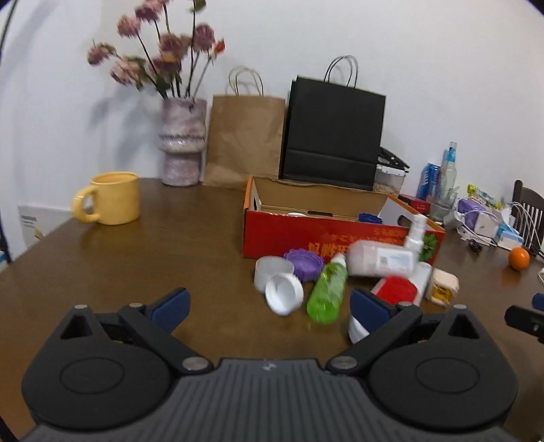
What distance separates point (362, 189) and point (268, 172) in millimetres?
263

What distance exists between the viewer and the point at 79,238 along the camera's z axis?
0.324 meters

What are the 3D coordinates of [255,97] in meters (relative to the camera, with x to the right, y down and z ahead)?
(-0.043, -0.350, 0.622)

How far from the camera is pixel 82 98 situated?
24.32 inches

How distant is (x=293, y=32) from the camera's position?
58.6 centimetres

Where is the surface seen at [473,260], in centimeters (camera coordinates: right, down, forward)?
(44.8, 7.5, 42.8)

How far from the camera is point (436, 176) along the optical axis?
713 millimetres

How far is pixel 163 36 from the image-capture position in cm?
40.7

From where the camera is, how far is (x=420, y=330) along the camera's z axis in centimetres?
8.2

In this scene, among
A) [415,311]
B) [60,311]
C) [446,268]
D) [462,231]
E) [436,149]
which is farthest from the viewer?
[436,149]

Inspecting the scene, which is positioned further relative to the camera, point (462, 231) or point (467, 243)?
point (462, 231)

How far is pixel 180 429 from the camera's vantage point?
0.116 ft

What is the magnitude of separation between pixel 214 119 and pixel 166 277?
0.517 metres

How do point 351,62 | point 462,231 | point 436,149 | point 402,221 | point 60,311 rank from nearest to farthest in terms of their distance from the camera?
point 60,311
point 402,221
point 462,231
point 351,62
point 436,149

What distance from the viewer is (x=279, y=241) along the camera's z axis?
1.112ft

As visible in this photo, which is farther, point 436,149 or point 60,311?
point 436,149

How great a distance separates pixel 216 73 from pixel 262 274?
631 millimetres

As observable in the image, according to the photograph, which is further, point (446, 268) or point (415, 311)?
point (446, 268)

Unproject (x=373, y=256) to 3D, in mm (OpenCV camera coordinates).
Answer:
(122, 35, 284)

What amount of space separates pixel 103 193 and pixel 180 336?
0.296 meters

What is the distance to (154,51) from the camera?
581 millimetres

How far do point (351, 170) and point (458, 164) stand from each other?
51.0 centimetres

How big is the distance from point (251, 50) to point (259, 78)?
0.093 m
